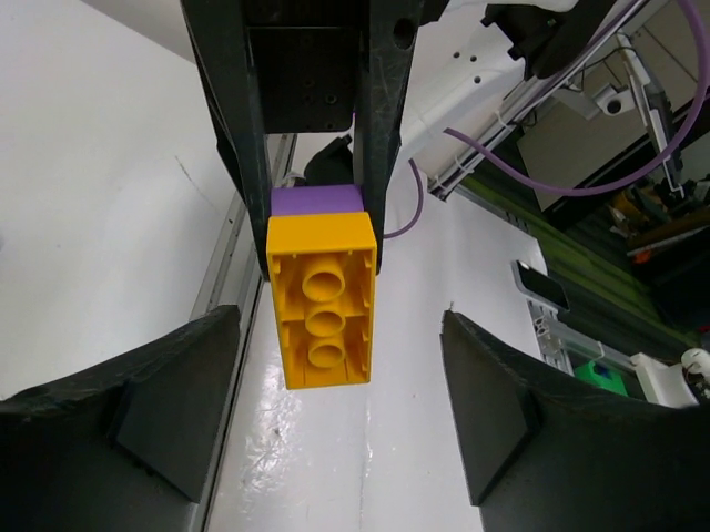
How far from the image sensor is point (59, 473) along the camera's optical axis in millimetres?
62

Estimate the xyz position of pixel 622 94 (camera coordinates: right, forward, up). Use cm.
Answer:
(48.5, 78.0, 31.7)

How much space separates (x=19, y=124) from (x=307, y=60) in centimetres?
45.0

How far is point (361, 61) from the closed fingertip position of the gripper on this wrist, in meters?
0.089

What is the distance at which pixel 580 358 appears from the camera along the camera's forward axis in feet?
2.726

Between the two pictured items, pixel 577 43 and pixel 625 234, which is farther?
pixel 625 234

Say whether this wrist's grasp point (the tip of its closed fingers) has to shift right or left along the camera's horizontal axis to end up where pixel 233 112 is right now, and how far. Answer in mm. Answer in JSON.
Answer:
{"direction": "left", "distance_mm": 33}

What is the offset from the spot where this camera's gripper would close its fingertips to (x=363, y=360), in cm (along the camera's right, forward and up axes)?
(0.9, 0.5, -1.6)

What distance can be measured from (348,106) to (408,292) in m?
0.490

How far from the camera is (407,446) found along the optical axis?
0.508m

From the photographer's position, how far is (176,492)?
101 mm

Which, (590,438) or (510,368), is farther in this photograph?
(510,368)

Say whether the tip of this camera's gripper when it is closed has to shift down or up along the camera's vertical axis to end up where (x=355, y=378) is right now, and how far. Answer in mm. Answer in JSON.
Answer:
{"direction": "down", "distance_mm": 23}

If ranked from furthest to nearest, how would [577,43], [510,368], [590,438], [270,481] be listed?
[577,43]
[270,481]
[510,368]
[590,438]

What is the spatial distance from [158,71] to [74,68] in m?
0.111

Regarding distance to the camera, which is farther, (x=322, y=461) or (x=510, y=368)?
(x=322, y=461)

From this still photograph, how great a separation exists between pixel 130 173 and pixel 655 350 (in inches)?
156.79

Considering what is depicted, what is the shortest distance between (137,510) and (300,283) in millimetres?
71

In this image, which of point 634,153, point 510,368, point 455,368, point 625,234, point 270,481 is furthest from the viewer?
point 625,234

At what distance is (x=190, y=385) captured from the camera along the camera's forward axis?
108 millimetres

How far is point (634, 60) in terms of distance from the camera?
0.693m

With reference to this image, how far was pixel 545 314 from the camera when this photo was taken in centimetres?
85.1

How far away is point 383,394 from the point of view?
531 millimetres

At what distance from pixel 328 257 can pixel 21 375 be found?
1.126 feet

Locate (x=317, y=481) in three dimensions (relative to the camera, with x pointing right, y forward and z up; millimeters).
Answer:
(-36, 421, -206)

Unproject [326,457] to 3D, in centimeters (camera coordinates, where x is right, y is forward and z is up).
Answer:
(-2.9, 44.1, -19.0)

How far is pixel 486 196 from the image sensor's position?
3.232 m
